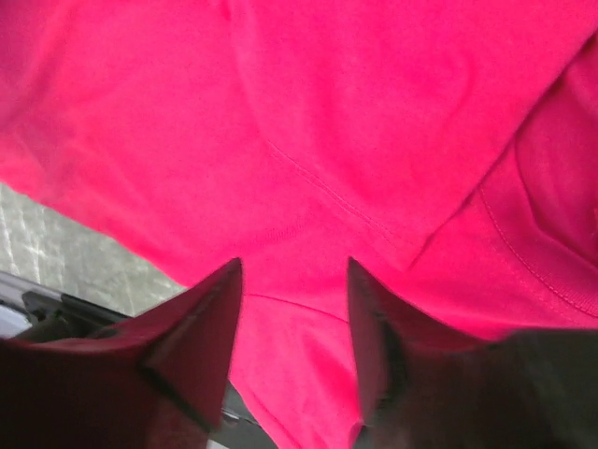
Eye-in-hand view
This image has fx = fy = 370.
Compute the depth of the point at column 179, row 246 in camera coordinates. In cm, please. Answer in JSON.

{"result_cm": 29.5}

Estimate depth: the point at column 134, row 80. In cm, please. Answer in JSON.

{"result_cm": 26.0}

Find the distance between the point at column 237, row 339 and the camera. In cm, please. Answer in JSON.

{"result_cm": 30.4}

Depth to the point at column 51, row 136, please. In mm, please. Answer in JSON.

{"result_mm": 329}

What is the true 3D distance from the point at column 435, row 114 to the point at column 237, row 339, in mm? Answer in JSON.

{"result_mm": 231}

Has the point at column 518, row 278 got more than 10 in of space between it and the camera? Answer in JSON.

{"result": false}

